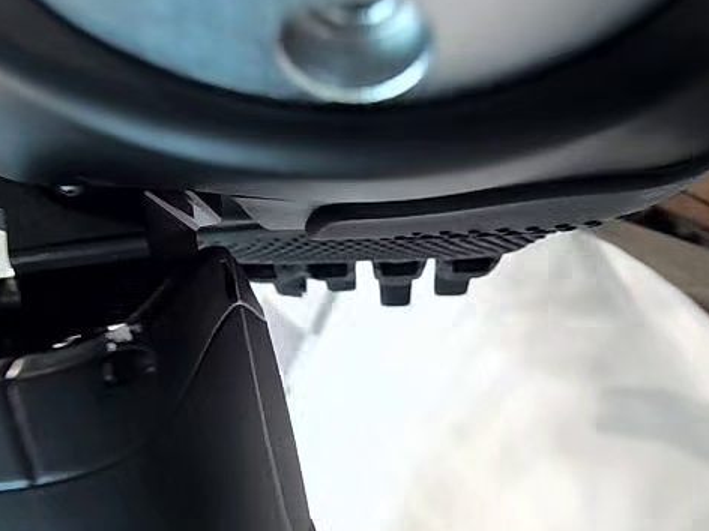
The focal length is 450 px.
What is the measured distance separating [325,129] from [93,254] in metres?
0.036

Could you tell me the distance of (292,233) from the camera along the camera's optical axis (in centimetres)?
8.1

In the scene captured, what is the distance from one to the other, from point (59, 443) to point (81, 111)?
38 mm

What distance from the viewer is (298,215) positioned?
7.3 centimetres

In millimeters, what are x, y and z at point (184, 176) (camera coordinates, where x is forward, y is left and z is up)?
(59, 23, 12)

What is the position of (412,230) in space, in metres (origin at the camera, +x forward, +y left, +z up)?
(0.080, -0.010, 0.006)

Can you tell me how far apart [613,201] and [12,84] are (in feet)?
0.264

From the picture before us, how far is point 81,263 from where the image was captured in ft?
0.201

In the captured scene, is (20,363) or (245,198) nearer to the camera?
(20,363)

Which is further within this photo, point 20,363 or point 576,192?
point 576,192

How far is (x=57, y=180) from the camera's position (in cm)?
6.2

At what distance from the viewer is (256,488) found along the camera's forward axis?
66mm

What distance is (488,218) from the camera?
0.074 meters

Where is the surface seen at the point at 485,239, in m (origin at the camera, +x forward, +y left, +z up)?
(0.085, -0.024, 0.005)

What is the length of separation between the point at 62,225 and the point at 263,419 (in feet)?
0.137

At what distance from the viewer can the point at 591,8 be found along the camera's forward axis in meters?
0.052

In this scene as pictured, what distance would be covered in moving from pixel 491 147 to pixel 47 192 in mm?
61

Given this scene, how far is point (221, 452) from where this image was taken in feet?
0.200

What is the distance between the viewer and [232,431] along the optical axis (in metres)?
0.063

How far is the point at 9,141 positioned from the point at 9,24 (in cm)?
1.5
